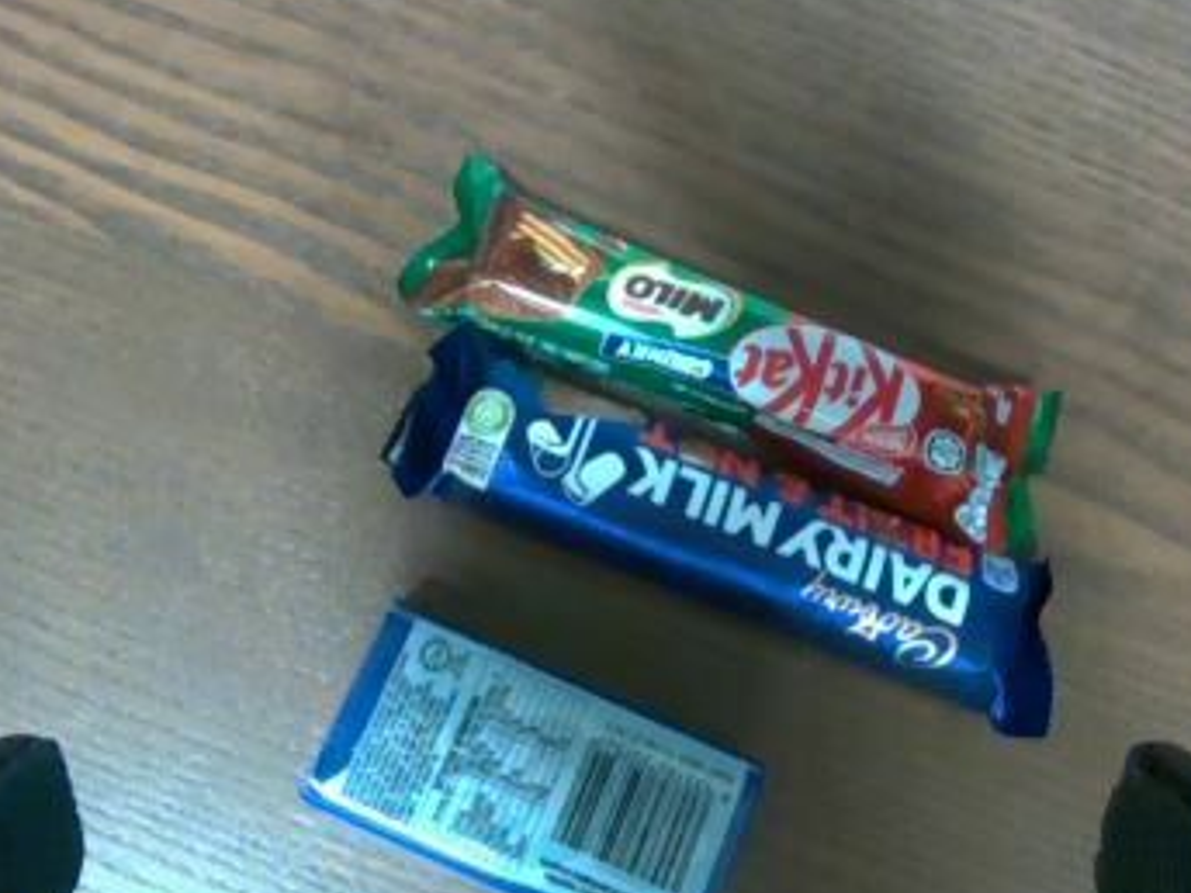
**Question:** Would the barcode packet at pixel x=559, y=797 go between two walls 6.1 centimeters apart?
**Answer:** Yes.

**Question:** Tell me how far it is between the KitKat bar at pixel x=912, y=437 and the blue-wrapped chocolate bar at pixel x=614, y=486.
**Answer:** 62 millimeters.

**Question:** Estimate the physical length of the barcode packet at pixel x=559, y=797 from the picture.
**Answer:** 75 millimeters.

